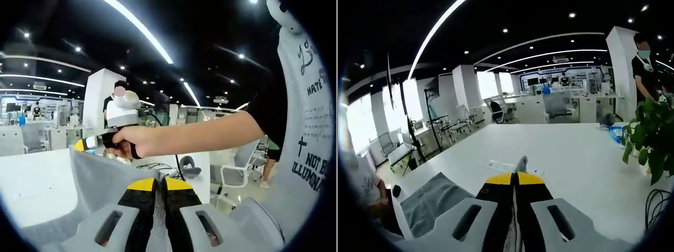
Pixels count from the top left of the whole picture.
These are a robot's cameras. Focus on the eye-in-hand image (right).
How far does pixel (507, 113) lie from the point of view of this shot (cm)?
281.4
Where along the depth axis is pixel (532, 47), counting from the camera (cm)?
367.5
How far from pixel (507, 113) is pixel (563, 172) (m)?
2.496
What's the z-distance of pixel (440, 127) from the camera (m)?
2.181
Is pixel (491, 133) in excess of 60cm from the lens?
Yes
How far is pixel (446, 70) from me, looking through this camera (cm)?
415.2
